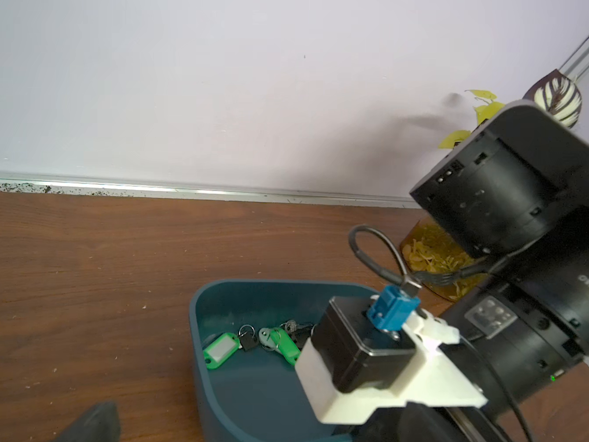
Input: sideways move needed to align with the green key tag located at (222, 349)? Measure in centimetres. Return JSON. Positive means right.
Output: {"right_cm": -3.1}
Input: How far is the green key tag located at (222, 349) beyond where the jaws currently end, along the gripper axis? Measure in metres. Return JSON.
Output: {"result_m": 0.157}
